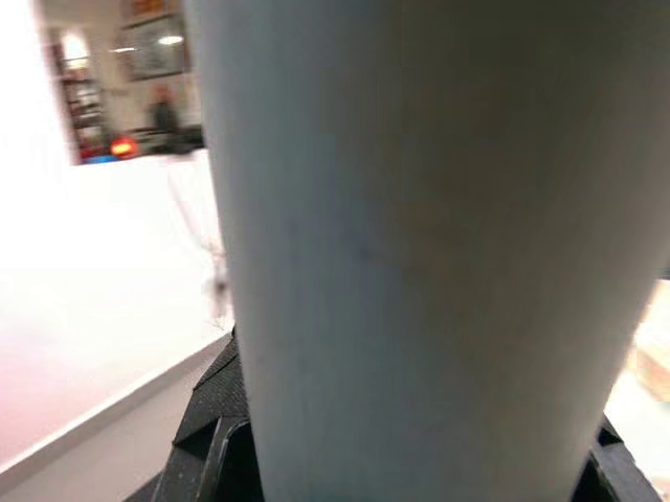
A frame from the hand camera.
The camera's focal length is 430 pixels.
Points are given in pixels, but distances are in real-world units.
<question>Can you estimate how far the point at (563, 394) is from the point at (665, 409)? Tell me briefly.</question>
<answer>About 0.372 m, straight-line.</answer>
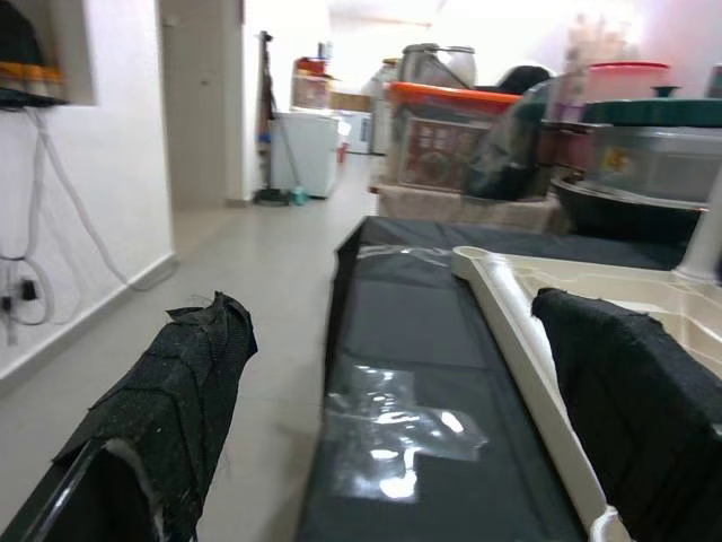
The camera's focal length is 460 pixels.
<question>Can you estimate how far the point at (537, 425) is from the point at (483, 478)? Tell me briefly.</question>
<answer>About 0.078 m, straight-line.</answer>
